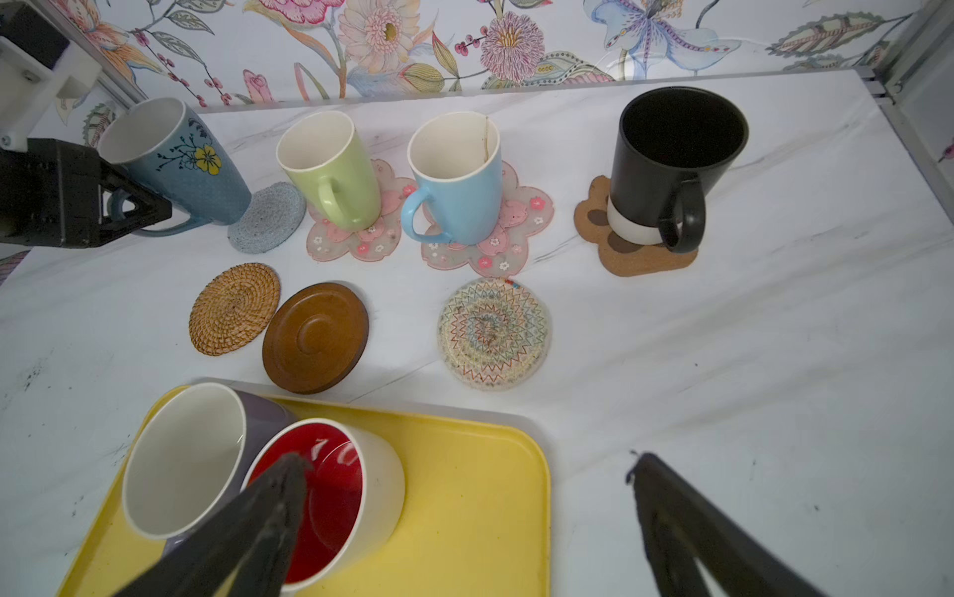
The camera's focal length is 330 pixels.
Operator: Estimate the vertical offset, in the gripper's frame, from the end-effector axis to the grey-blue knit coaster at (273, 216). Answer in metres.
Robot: Down 0.038 m
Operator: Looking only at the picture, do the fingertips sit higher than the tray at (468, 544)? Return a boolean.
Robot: True
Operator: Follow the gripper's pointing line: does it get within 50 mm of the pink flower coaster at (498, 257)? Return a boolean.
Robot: False
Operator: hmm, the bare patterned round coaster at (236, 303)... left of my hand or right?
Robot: Left
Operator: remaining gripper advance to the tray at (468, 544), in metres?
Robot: 0.076 m
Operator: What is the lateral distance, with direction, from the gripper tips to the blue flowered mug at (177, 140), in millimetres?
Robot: Left 248 mm
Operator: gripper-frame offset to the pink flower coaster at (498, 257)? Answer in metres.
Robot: Right 0.040 m / down 0.051 m / forward 0.266 m
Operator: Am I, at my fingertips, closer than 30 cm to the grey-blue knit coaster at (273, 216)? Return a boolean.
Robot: False
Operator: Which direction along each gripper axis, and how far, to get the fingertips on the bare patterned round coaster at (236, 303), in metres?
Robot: Left 0.256 m / down 0.105 m / forward 0.271 m
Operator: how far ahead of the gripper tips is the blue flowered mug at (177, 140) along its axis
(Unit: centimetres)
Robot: 25.5 cm
